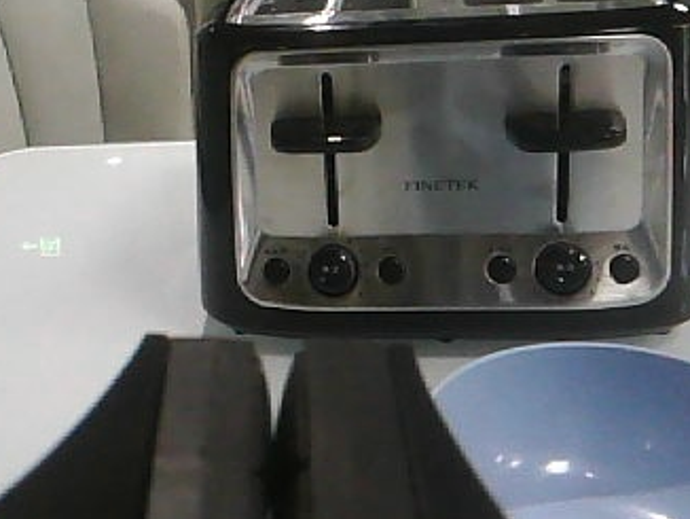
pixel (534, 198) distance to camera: 0.527 meters
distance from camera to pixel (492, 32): 0.493 meters
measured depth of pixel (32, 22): 1.527 meters
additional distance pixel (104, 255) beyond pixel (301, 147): 0.194 meters
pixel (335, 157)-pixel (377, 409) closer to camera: Pixel (377, 409)
